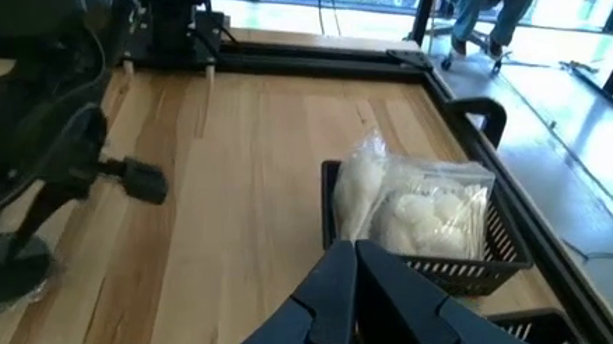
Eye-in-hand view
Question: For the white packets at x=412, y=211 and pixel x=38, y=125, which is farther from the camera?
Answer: The white packets at x=412, y=211

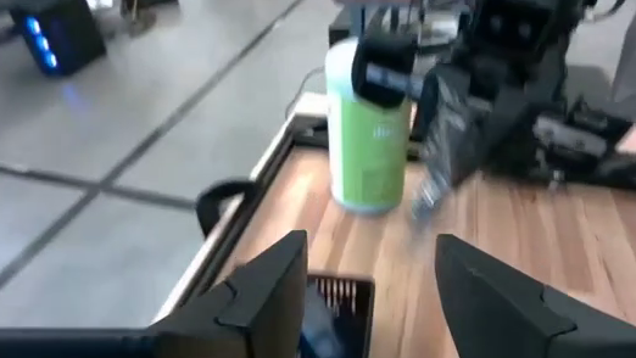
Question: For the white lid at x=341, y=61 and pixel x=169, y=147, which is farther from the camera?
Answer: Pixel x=169, y=147

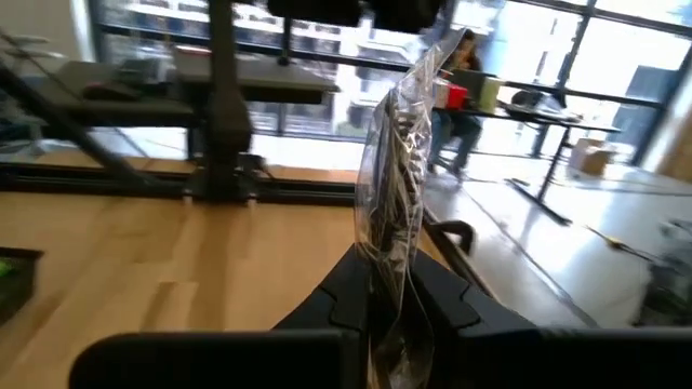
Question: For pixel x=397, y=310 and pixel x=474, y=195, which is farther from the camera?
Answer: Pixel x=474, y=195

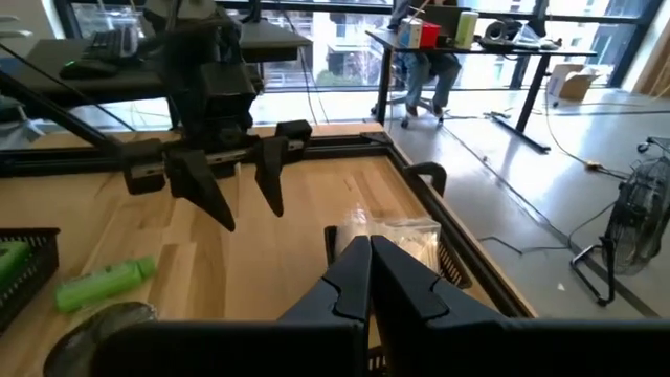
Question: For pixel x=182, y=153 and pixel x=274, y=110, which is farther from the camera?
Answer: Pixel x=274, y=110

